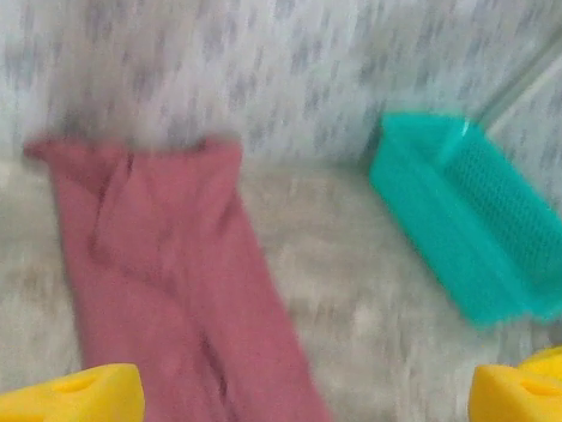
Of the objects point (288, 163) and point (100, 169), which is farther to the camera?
point (288, 163)

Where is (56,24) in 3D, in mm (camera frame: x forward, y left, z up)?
(412, 194, 161)

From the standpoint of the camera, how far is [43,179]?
45.7 centimetres

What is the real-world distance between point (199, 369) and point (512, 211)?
1.959 feet

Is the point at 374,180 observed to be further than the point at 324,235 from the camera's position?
Yes

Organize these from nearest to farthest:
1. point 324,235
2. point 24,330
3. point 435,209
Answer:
point 24,330 < point 324,235 < point 435,209

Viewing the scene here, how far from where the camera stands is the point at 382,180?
0.701 m

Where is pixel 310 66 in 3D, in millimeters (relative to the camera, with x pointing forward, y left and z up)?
(575, -37, 177)

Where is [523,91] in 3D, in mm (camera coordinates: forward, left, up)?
(782, -412, 203)

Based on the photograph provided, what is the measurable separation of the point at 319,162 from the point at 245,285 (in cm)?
25.9

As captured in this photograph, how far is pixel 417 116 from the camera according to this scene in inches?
28.57

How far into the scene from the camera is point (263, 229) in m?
0.548

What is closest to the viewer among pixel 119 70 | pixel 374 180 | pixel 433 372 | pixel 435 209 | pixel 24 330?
pixel 24 330

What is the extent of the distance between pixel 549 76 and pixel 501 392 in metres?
0.825

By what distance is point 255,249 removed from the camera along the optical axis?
52.2cm

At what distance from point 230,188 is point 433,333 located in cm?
30.2

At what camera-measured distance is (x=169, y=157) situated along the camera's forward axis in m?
0.535

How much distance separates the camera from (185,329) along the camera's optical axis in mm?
427

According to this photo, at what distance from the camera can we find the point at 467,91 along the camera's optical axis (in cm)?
76.5

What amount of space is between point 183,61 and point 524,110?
0.599 metres

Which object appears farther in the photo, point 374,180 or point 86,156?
point 374,180

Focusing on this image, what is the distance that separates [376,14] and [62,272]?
1.429 ft

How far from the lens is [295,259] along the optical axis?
0.540m
